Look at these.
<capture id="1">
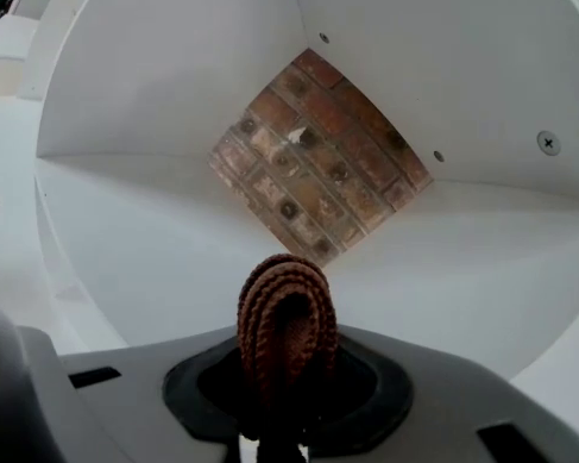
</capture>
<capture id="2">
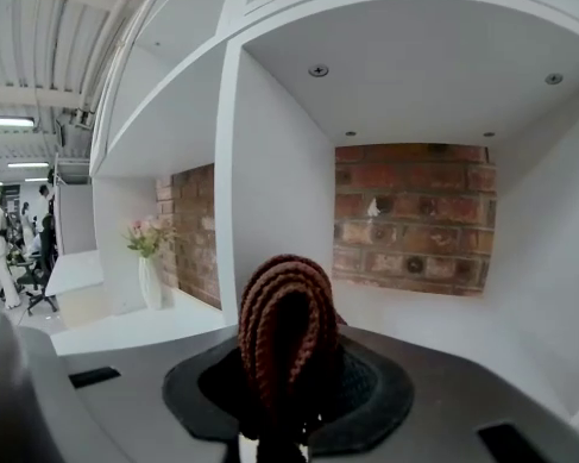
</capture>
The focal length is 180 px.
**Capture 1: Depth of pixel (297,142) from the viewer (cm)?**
30.9 cm.

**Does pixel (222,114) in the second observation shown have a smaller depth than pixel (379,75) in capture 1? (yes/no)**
Yes.

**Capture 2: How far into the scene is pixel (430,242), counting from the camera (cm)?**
29.3 cm.

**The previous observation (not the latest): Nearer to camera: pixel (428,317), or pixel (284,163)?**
Pixel (428,317).

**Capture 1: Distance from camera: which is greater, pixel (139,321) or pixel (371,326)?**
Pixel (371,326).

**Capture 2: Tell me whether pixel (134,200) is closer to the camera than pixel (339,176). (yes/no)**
No.

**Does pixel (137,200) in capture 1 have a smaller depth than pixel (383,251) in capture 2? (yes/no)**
Yes.

